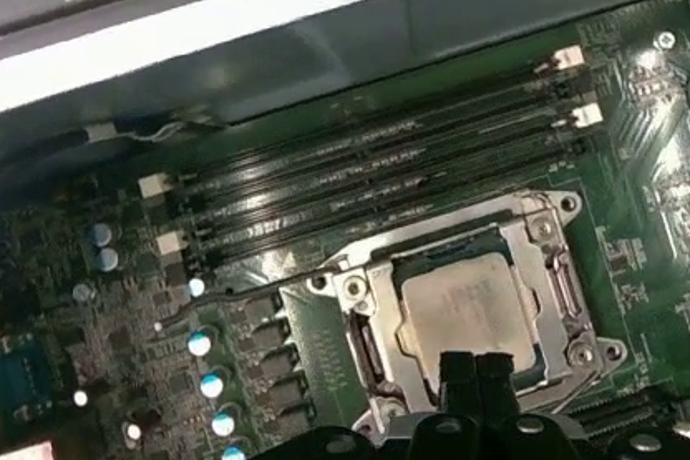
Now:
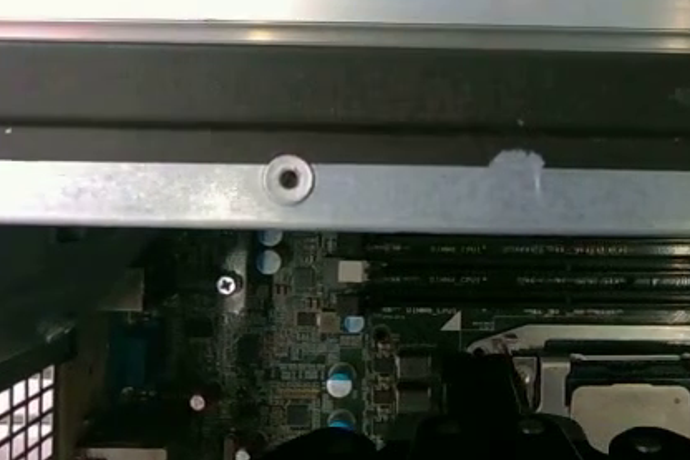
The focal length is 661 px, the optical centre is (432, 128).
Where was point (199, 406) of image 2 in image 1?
[83, 400]
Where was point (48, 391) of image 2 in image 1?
out of view
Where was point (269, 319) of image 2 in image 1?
[130, 309]
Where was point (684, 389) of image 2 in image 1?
[497, 254]
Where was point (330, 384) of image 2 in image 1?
[192, 345]
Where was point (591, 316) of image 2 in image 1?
[404, 218]
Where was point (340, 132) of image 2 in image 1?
moved
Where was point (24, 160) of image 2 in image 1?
out of view
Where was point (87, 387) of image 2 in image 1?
out of view
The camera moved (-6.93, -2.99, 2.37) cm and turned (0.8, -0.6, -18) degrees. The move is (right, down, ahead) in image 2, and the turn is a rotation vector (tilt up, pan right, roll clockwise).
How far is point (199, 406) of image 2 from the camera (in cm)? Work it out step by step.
Match in image 1: (83, 400)
Lens distortion: small
Without the rotation = (83, 400) rotated by (-0.8, 0.6, 18) degrees = (22, 289)
Disparity in x = 22 − 199 = -177 px
Pixels from centre = 22 − 432 = -410 px
Depth = (focal length × move right − pixels from centre × move ahead) ÷ disparity = (661 × (-6.93) − (-410) × 2.37) ÷ (-177) = (-4580.73 − (-971.7)) ÷ (-177) = -3609.03 ÷ (-177) = 20.4 cm
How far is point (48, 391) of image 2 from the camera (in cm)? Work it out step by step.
Match in image 1: out of view, so can't triangulate
Depth by eye ≈ 17.1 cm
